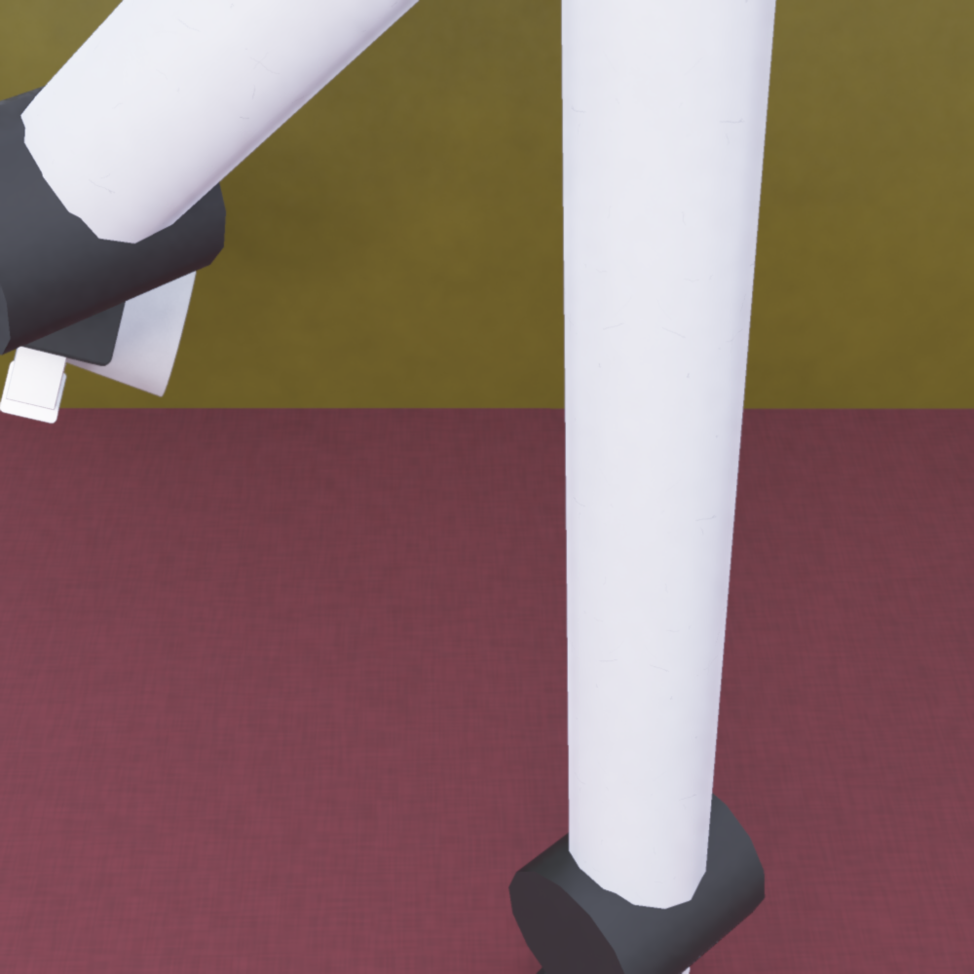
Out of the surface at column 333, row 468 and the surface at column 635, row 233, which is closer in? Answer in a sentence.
The closer one is the surface at column 635, row 233.

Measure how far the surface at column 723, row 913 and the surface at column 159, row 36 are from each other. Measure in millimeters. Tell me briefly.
Looks like 344 mm.

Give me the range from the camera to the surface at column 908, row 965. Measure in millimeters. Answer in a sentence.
The surface at column 908, row 965 sits about 678 mm away.

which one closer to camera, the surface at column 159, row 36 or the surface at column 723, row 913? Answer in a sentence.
That would be the surface at column 159, row 36.

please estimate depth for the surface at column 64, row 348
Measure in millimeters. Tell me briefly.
Roughly 567 mm from the viewpoint.

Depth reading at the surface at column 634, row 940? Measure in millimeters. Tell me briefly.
Close to 507 mm.

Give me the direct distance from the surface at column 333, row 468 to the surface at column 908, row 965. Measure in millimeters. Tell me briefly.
Straight line: 423 mm.

